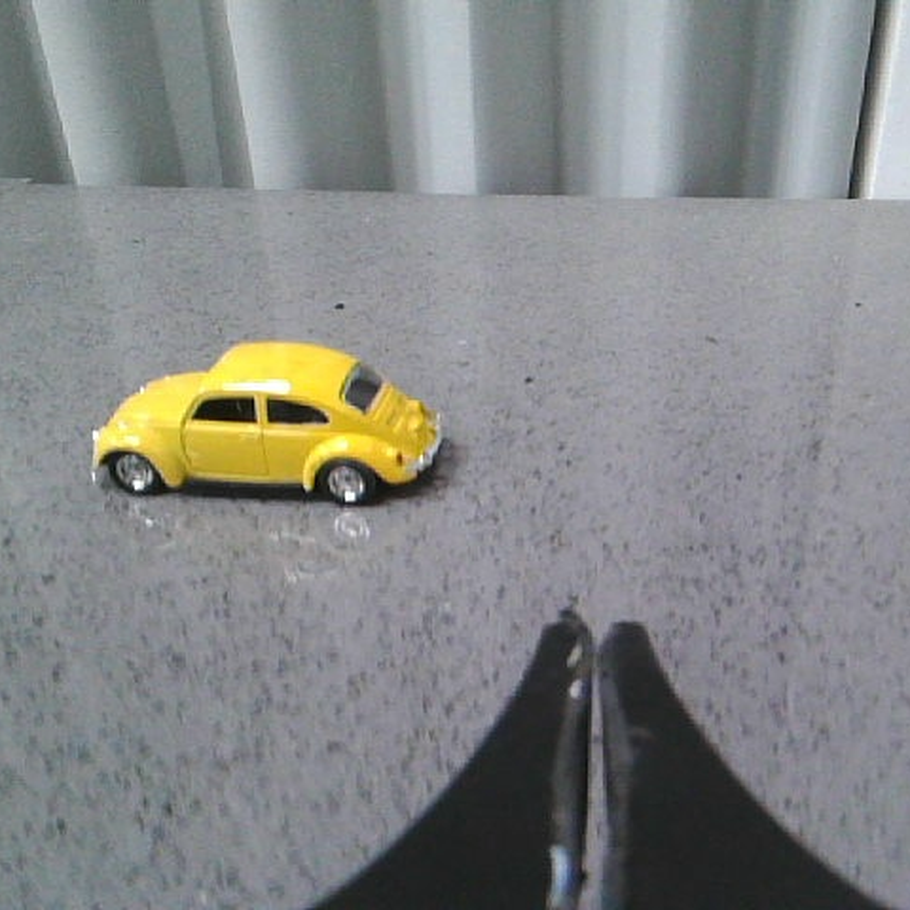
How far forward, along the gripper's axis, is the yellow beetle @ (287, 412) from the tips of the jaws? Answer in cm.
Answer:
Roughly 17.7 cm ahead of the tips.
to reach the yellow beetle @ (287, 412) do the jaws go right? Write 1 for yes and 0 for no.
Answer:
0
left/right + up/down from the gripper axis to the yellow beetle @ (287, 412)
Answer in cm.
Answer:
The gripper should go 9.4 cm to the left and 2.4 cm down.
